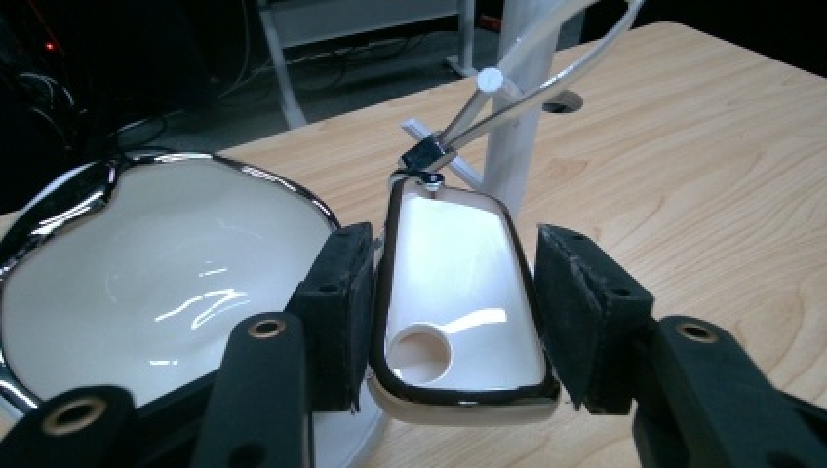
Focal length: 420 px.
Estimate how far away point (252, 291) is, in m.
0.23
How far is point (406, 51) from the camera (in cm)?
198.6
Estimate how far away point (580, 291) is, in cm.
8.0
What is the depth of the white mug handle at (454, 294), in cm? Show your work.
Actual size ≈ 3.6 cm
Opposite edges: (378, 287), (535, 302)
Size in pixels = √((535 - 378)² + (302 - 287)²) = 158 px
Depth = focal length · actual size / size in pixels = 420 · 3.6 / 158 = 9.6 cm
